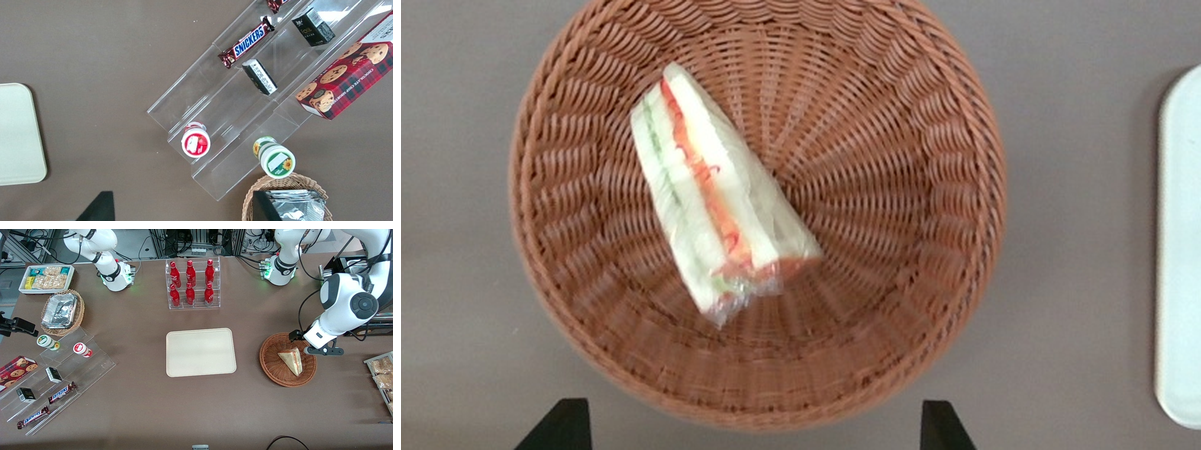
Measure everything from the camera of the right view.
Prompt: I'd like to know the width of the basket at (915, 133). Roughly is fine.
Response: 29 centimeters.

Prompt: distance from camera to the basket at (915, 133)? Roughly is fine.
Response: 36 centimeters.

